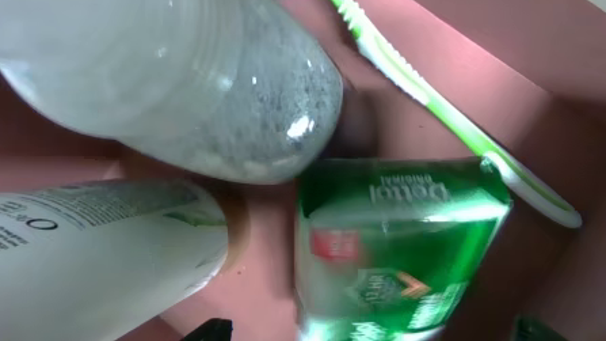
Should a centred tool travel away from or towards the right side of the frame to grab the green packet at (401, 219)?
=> Towards.
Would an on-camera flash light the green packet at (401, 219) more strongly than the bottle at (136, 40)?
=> No.
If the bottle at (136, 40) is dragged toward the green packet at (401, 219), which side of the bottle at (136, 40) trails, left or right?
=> Left.
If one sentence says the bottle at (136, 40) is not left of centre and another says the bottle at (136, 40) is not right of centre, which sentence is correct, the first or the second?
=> The second.
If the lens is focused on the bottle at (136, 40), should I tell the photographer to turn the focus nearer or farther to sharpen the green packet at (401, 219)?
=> Farther.
